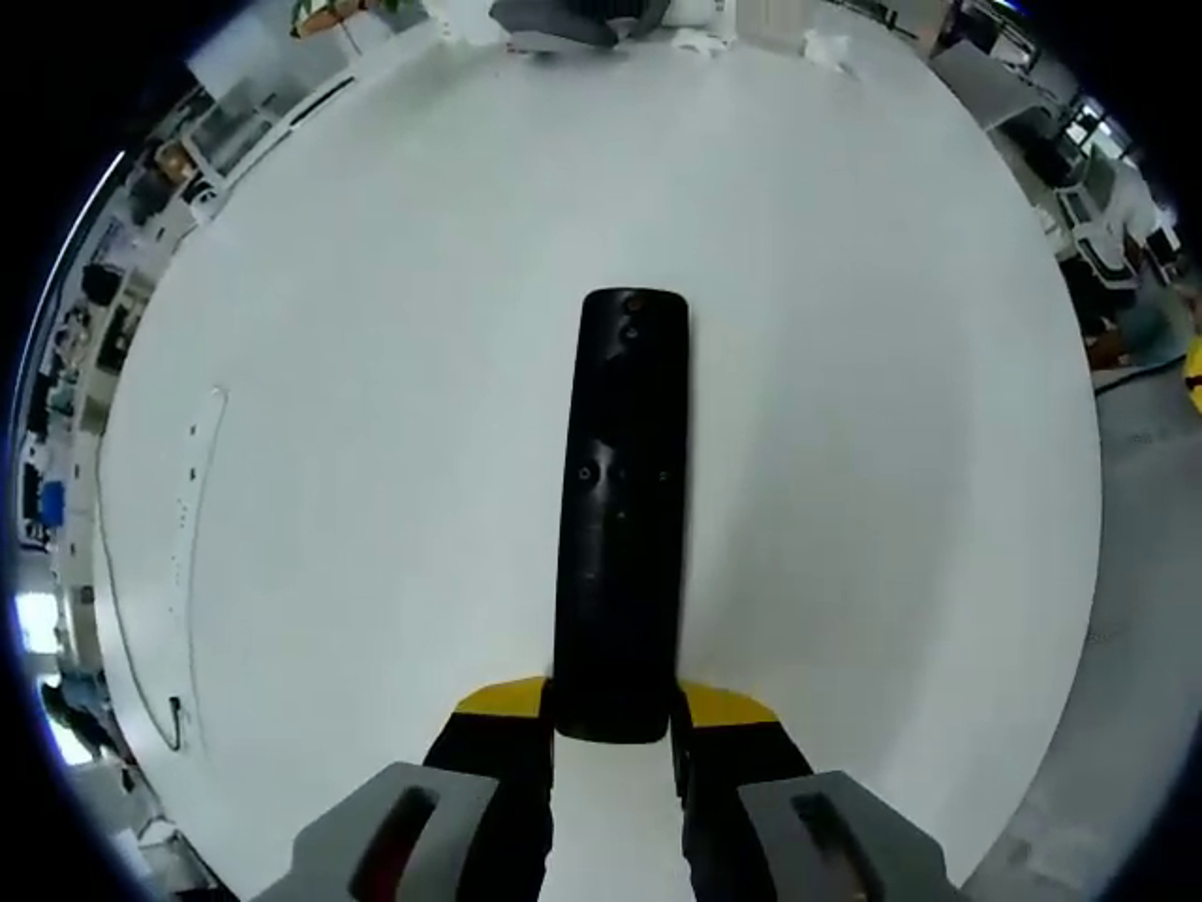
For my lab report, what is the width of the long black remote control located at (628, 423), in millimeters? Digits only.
35
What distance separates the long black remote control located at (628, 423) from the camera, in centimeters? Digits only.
11.4
